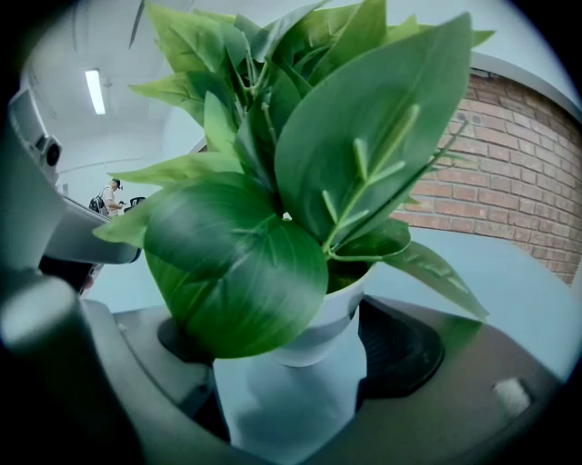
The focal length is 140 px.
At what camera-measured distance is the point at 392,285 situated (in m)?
0.165

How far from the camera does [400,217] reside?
43.7cm

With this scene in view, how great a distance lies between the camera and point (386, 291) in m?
0.156

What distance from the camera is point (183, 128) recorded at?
1139 millimetres

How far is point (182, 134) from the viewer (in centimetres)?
118.5

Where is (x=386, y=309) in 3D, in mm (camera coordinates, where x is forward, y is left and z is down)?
(55, -45, 39)

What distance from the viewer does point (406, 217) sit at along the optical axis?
42.4 centimetres

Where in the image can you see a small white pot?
(318, 331)

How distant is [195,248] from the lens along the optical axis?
1.42 inches

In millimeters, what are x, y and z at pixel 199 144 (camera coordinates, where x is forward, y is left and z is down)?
(998, 864, -783)

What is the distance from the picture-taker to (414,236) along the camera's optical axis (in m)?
0.325
